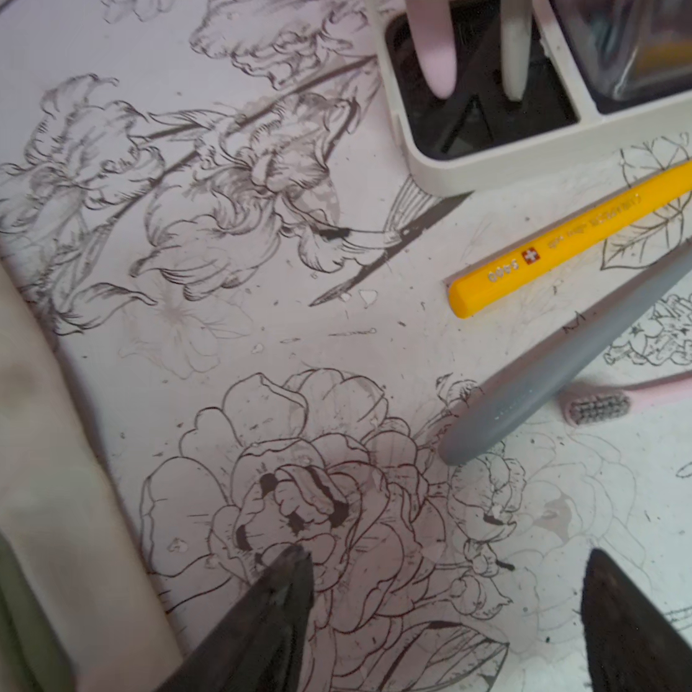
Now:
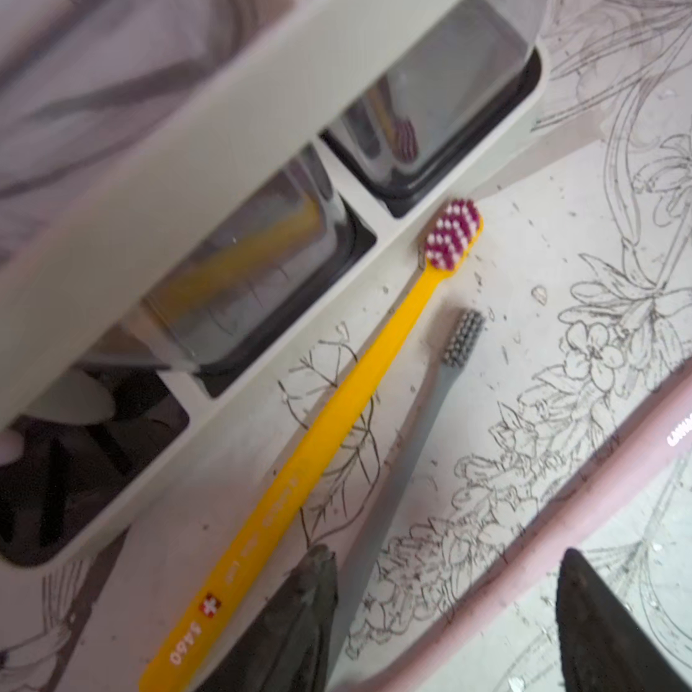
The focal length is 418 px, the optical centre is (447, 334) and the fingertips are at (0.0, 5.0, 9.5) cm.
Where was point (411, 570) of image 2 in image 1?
[681, 324]
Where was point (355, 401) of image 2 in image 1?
[676, 187]
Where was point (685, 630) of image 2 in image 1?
out of view
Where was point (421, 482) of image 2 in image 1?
out of view
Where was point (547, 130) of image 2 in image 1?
out of view
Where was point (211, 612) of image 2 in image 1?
[530, 259]
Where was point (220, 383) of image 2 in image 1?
[606, 110]
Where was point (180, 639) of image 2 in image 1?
[501, 266]
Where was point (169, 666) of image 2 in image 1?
[487, 280]
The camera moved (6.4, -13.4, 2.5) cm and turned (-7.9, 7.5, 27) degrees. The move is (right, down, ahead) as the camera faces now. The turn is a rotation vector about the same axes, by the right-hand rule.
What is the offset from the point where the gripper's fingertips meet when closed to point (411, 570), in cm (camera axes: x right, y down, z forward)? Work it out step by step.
In image 1: (681, 324)
Lens distortion: small
Corrected for the turn = (681, 324) rotated by (7.9, -7.5, -27) degrees = (579, 180)
Disparity in y = 180 - 570 = -390 px
Pixels from centre = 180 - 334 = -154 px
Depth = (focal length * move down - pixels from centre * move ahead) / disparity = (418 * (-13.4) - (-154) * 2.5) / (-390) = (-5601.2 - (-385)) / (-390) = -5216.2 / (-390) = 13.4 cm
Right of the camera ≈ -1.1 cm
Down from the camera ≈ 7.1 cm
From the fingertips = (right, down, depth) - fingertips = (-1.1, 7.1, 13.4) - (0.0, 5.0, 9.5) = (-1.1, 2.1, 3.9) cm
Between the fingers? no
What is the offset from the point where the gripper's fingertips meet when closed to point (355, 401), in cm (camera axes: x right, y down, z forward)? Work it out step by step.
In image 1: (676, 187)
Lens distortion: small
Corrected for the turn = (676, 187) rotated by (7.9, -7.5, -27) degrees = (520, 50)
Disparity in y = 50 - 401 = -351 px
Pixels from centre = 50 - 334 = -284 px
Depth = (focal length * move down - pixels from centre * move ahead) / disparity = (418 * (-13.4) - (-284) * 2.5) / (-351) = (-5601.2 - (-710)) / (-351) = -4891.2 / (-351) = 13.9 cm
Right of the camera = (x - centre x) * depth / focal length = (355 - 447) * 13.9 / 418 = -3.1 cm
Down from the camera = (y - centre y) * depth / focal length = (401 - 334) * 13.9 / 418 = 2.2 cm
From the fingertips = (right, down, depth) - fingertips = (-3.1, 2.2, 13.9) - (0.0, 5.0, 9.5) = (-3.1, -2.8, 4.4) cm
Between the fingers? no
